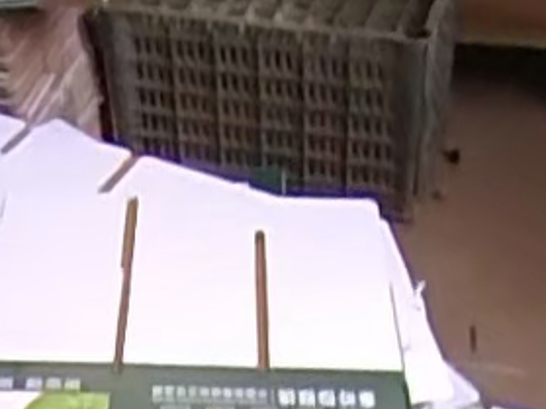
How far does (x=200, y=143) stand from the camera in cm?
162.1

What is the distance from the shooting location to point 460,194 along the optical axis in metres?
1.566

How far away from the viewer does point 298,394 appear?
0.926m

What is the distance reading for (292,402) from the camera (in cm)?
92.6

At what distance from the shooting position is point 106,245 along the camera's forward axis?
1.203 m

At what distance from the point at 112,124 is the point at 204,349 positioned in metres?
0.526

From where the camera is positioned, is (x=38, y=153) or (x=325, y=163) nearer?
(x=38, y=153)

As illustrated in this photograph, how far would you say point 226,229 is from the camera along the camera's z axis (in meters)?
1.177

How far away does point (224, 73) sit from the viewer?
5.018ft

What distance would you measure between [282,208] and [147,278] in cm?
17.5

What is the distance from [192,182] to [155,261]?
100 mm

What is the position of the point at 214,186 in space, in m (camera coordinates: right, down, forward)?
(-0.060, -0.018, 1.144)

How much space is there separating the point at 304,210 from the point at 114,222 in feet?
0.649

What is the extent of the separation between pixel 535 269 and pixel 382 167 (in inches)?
10.20

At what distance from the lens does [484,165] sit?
1.594 m

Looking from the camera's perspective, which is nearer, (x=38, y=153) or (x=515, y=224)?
(x=38, y=153)

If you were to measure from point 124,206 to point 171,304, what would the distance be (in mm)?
137

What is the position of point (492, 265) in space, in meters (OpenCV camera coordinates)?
(0.299, 0.083, 1.534)

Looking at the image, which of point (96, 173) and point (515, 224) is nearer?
point (96, 173)

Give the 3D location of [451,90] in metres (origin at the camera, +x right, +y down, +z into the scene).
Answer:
(0.258, -0.164, 1.633)

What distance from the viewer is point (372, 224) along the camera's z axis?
1.141m
